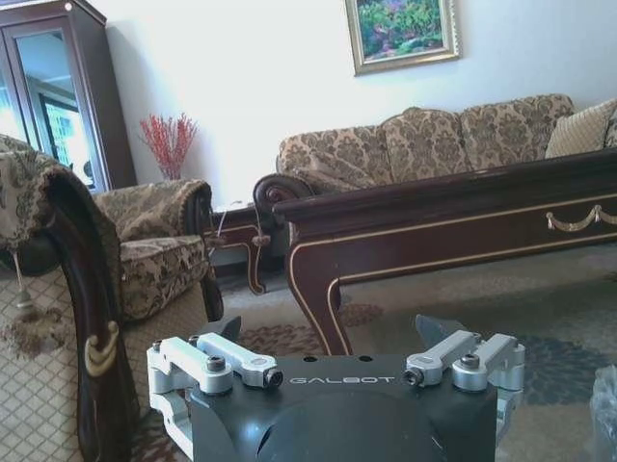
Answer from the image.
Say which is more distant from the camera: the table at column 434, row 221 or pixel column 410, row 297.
Pixel column 410, row 297.

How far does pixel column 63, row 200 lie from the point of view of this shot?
0.69 m.

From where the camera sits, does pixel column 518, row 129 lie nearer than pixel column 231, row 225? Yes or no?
No.

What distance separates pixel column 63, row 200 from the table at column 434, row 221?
0.76 m.

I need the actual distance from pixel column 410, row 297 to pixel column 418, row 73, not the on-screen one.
1.93 m.

